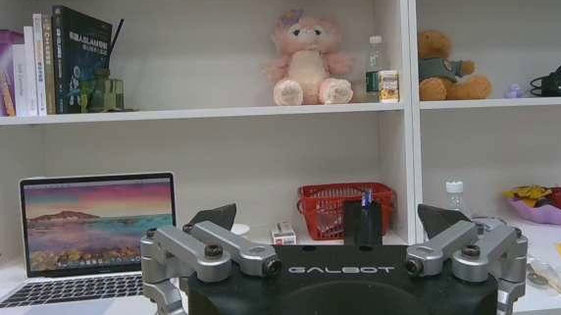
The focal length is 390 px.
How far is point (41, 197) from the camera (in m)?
0.768
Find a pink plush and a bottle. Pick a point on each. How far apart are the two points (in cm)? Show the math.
Pink plush: at (306, 41), depth ≈ 101.5 cm
Bottle: at (376, 62), depth ≈ 101.0 cm
Gap in the image plane ≈ 19.1 cm
Depth gap = 101.5 − 101.0 = 0.5 cm
Distance = √(gap in the image plane² + depth gap²) = √(19.1² + 0.5²) = 19.1 cm
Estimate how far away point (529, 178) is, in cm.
120.7
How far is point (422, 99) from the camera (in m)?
0.958
